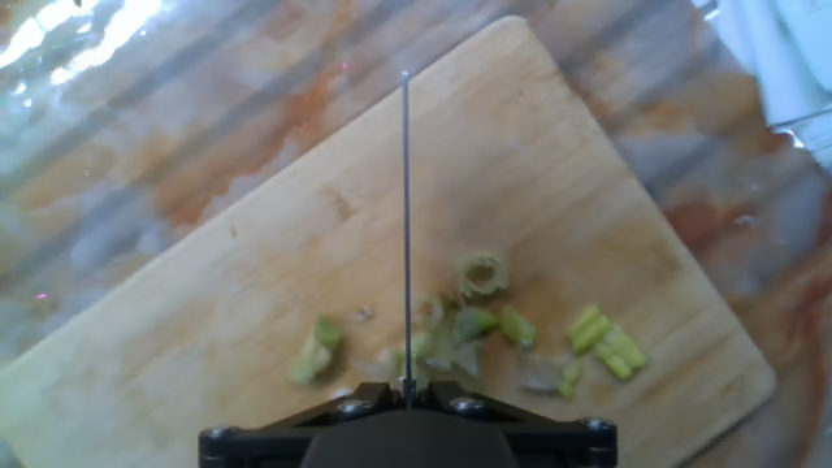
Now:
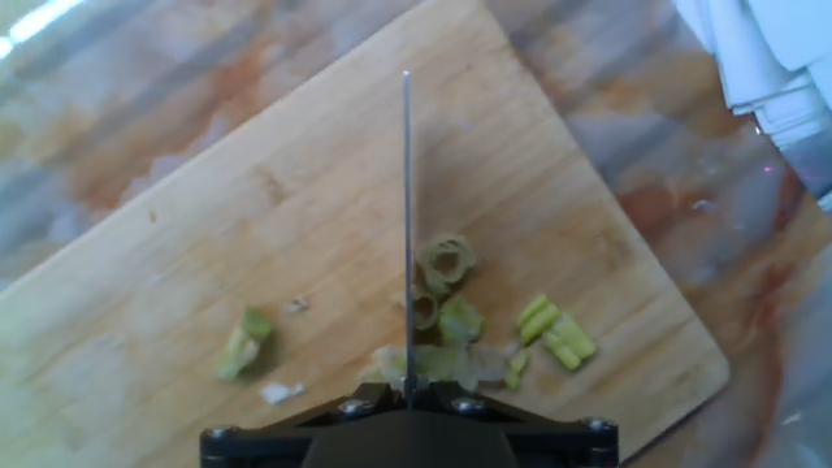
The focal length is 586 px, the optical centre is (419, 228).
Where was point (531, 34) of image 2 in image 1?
[578, 60]
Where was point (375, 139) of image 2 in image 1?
[434, 161]
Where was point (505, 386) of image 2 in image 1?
[557, 395]
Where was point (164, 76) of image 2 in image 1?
[241, 104]
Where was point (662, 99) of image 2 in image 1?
[705, 119]
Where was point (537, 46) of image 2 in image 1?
[584, 71]
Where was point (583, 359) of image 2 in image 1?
[634, 369]
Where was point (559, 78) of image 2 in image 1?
[605, 101]
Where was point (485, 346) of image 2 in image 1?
[539, 356]
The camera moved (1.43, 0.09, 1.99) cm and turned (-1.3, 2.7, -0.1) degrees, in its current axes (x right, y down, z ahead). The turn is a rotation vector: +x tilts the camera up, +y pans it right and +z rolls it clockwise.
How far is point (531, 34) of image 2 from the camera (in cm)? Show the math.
In image 1: (578, 60)
Lens distortion: small
Without the rotation = (578, 60) rotated by (1.3, -2.7, 0.1) degrees = (550, 48)
Parallax in x = 550 - 531 = 19 px
Pixels from centre = 550 - 419 = 131 px
Depth = (focal length * move right - pixels from centre * move ahead) / parallax = (586 * 1.43 - 131 * 1.99) / 19 = (837.98 - 260.69) / 19 = 577.29 / 19 = 30.4 cm
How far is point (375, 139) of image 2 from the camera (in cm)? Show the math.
In image 1: (434, 161)
Lens distortion: small
Without the rotation = (434, 161) rotated by (1.3, -2.7, 0.1) degrees = (407, 148)
Parallax in x = 407 - 375 = 32 px
Pixels from centre = 407 - 419 = -12 px
Depth = (focal length * move right - pixels from centre * move ahead) / parallax = (586 * 1.43 - (-12) * 1.99) / 32 = (837.98 - (-23.88)) / 32 = 861.86 / 32 = 26.9 cm
